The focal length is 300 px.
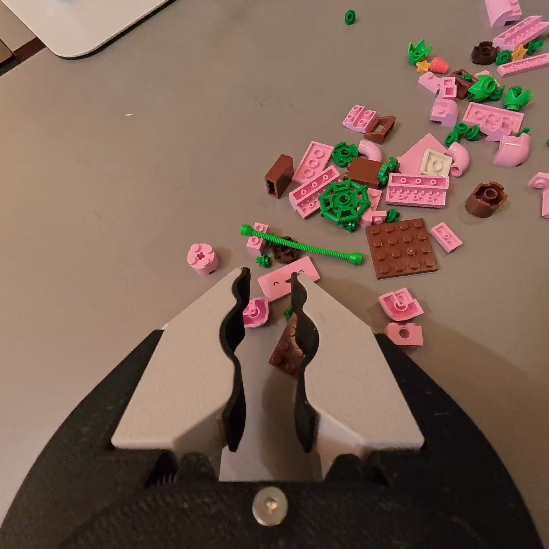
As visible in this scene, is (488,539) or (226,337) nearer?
(488,539)

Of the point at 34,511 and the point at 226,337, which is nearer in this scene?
the point at 34,511

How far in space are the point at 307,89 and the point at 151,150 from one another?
0.12m

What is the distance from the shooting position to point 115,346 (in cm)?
16.6

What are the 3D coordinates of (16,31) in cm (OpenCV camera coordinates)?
(-23.8, -22.2, 30.0)

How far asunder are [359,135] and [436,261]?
100mm

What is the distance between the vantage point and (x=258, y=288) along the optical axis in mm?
170

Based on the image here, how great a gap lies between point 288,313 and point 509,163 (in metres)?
0.16

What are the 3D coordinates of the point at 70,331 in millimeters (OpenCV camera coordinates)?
(-119, 35, 172)

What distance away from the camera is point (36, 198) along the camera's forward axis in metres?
0.22

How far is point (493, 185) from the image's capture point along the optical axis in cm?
16.5

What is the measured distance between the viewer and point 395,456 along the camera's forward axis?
58mm

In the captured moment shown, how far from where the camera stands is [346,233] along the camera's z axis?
0.583 feet

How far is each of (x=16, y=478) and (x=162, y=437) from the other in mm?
151

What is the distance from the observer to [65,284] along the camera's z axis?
186mm

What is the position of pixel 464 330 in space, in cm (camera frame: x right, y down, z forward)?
(9.6, 2.9, 14.7)

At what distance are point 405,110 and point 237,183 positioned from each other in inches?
4.78

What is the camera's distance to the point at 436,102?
198mm

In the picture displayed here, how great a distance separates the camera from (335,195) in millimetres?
177
